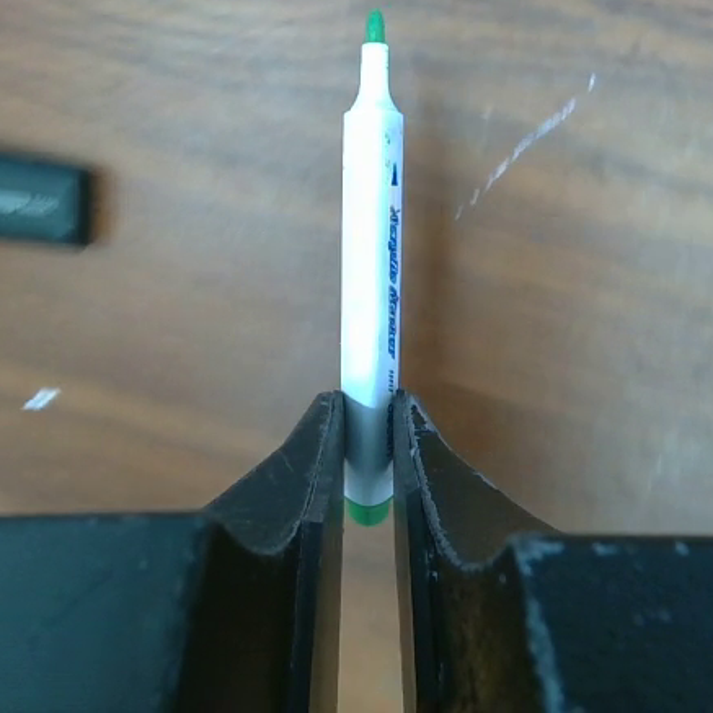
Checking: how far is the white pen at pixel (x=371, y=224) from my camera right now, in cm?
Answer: 13.2cm
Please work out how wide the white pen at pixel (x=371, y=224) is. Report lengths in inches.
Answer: 0.5in
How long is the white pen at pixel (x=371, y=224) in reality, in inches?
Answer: 4.3in
